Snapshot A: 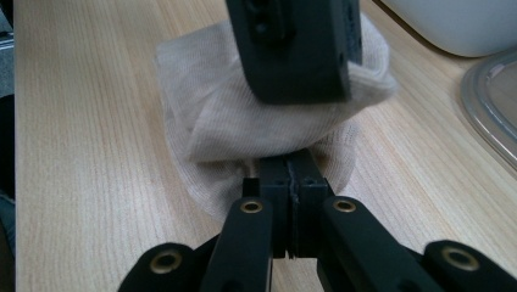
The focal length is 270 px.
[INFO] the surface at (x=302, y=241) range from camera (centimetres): 6.7
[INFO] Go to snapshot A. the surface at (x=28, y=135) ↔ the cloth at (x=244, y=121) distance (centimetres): 11.1
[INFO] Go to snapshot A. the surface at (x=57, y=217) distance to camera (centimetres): 10.3
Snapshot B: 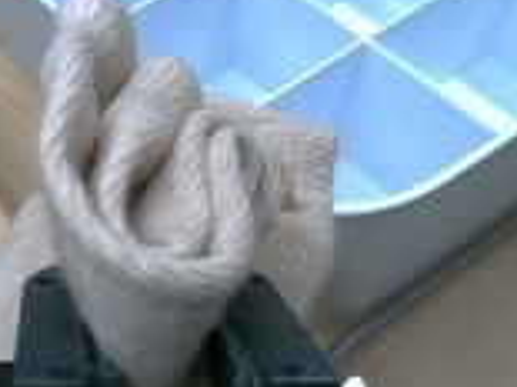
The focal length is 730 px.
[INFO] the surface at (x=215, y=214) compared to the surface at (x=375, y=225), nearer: surface at (x=215, y=214)
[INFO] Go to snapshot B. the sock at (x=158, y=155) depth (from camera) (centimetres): 8.1
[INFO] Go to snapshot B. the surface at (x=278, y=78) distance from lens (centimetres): 29.9
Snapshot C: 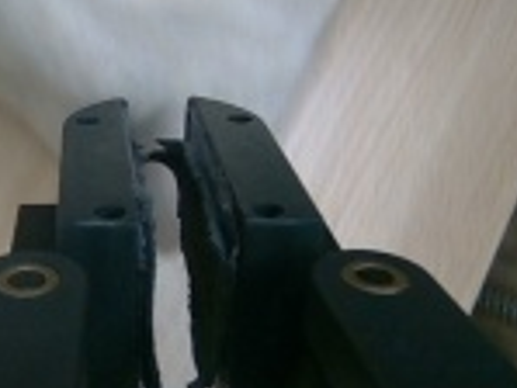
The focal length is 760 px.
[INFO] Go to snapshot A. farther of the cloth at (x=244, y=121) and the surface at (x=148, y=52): surface at (x=148, y=52)
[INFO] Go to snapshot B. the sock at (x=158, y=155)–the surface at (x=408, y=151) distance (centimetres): 18.9
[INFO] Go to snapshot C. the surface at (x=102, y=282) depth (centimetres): 8.1
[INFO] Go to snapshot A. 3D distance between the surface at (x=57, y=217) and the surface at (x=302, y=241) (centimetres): 9.7
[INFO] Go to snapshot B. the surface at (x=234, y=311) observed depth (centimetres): 8.8
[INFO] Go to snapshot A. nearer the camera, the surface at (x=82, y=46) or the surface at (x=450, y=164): surface at (x=450, y=164)
